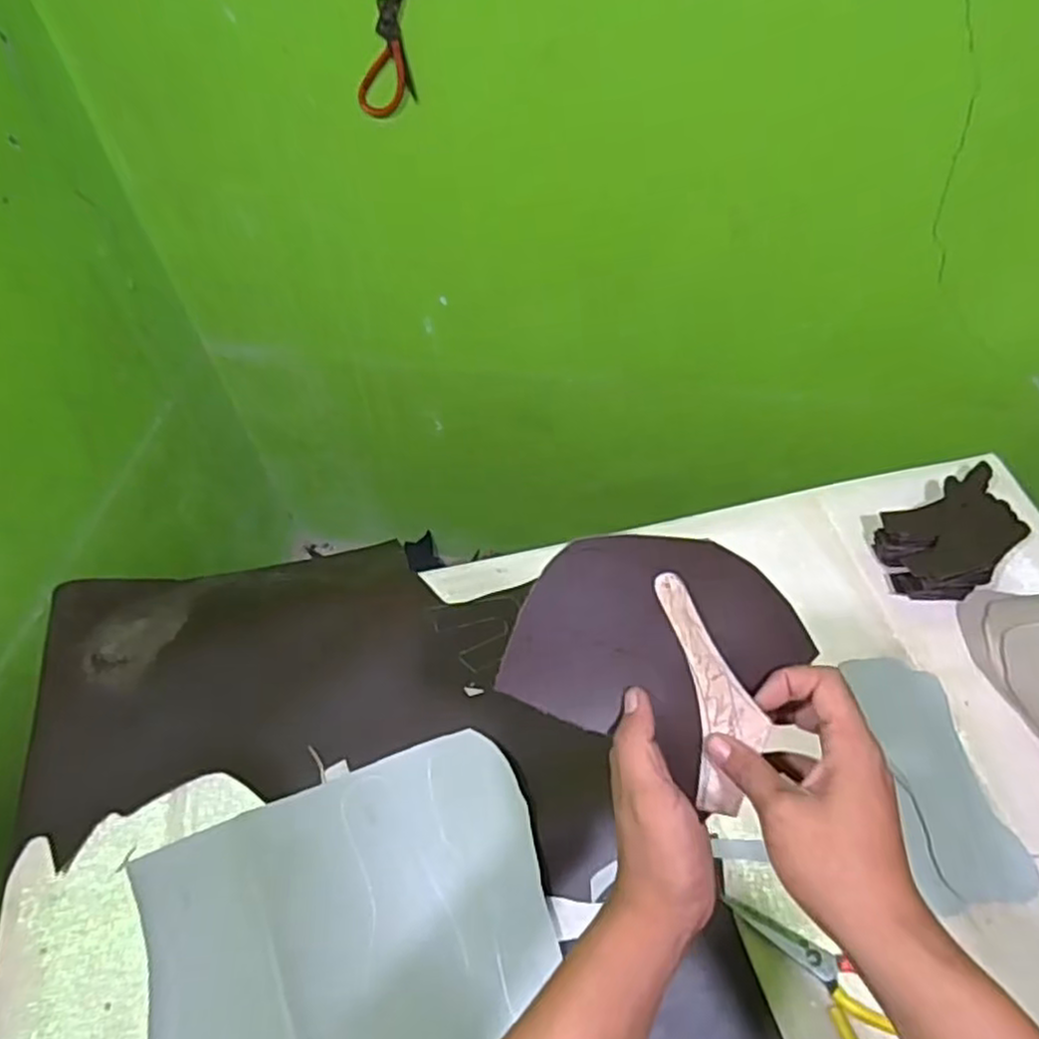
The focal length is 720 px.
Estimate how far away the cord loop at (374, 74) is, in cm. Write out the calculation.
Opposite edges: (400, 43), (362, 111)
Actual size: about 9.4 cm
Size in the image = sqrt((400 - 362)^2 + (111 - 43)^2) = 78 px
Distance = focal length * actual size / size in the image = 720 * 9.4 / 78 = 86.8 cm
